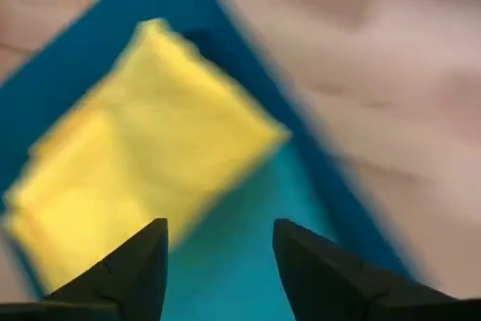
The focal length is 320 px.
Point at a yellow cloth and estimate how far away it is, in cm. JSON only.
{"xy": [165, 134], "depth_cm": 17.6}
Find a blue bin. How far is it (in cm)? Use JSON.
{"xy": [227, 315], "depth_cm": 22.4}
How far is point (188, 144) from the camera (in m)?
0.173
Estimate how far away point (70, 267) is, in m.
0.186
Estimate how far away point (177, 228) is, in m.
0.178
